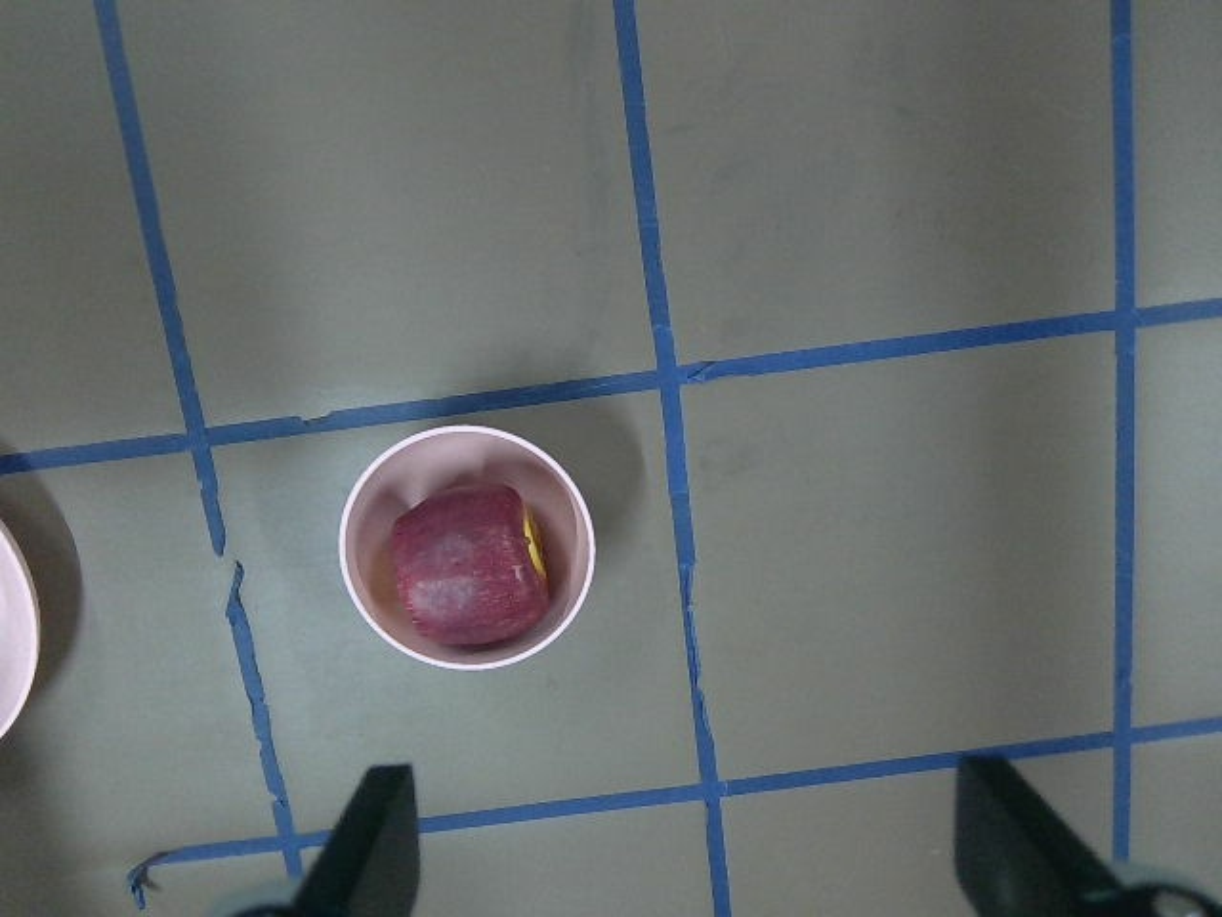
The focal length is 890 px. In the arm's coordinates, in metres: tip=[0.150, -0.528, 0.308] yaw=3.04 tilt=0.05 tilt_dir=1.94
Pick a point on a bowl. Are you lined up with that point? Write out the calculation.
Bowl: at (426, 463)
Spot straight below the gripper: (628, 484)
Gap right in the image ≈ -0.104 m
Gap up in the image ≈ 0.015 m
Image right, in the arm's axes = (cos(yaw), sin(yaw)) = (cos(3.04), sin(3.04)) = (-0.995, 0.101)
Image up, in the arm's axes = (-sin(yaw), cos(yaw)) = (-0.101, -0.995)
Move = gap right * image right + gap up * image up = -0.104 * (-0.995, 0.101) + 0.015 * (-0.101, -0.995) = (0.102, -0.025) m
New position = tip + move = (0.150, -0.528) + (0.102, -0.025) = (0.252, -0.553) m
Distance to move = sqrt(0.102^2 + (-0.025)^2) = 0.105 m
Lined up (within 0.02 m)? 0.105 >= 0.02, so no
